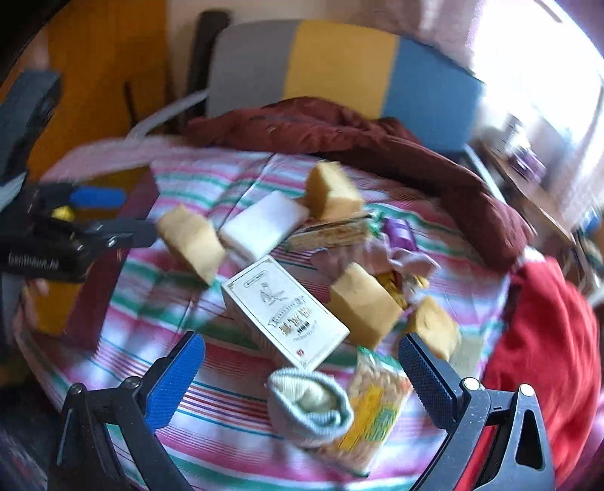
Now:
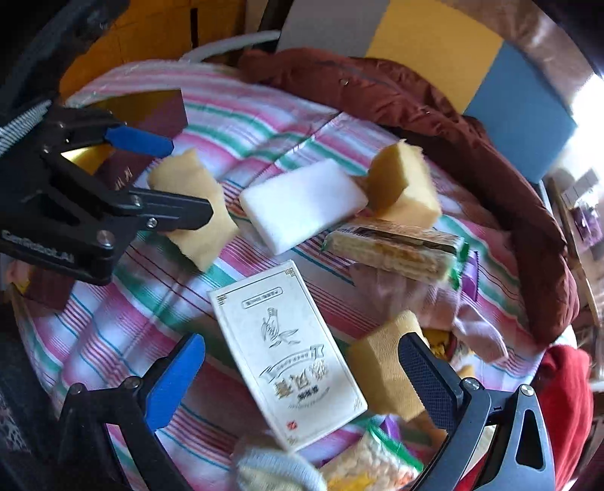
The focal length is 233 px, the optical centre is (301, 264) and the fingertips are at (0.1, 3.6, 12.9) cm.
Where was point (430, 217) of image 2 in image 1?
[356, 206]
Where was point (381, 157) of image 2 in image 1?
[309, 177]
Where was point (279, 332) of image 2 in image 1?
[272, 295]
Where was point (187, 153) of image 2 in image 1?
[175, 209]
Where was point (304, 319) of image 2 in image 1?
[285, 284]
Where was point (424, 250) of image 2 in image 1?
[350, 223]
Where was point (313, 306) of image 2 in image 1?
[289, 276]
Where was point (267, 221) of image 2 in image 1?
[243, 241]
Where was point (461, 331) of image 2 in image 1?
[398, 265]
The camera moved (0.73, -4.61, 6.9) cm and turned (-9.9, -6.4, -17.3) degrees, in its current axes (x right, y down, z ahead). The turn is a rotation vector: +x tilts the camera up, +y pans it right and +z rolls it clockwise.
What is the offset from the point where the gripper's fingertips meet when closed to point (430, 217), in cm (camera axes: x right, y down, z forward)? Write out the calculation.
In image 1: (356, 206)
Lens distortion: too large to triangulate
Depth ≈ 18.4 cm
Right of the camera ≈ 11.7 cm
Down from the camera ≈ -4.3 cm
Offset = (right, down, depth) − fingertips = (11.7, -4.3, 18.4) − (0.1, 3.6, 12.9) = (11.6, -7.9, 5.5) cm
Would closing now pinch that exact spot? no
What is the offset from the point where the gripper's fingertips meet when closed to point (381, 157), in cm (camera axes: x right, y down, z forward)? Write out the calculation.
In image 1: (309, 177)
Lens distortion: too large to triangulate
Depth ≈ 19.6 cm
Right of the camera ≈ 7.7 cm
Down from the camera ≈ -10.3 cm
Offset = (right, down, depth) − fingertips = (7.7, -10.3, 19.6) − (0.1, 3.6, 12.9) = (7.6, -13.9, 6.7) cm
Would closing now pinch that exact spot? no
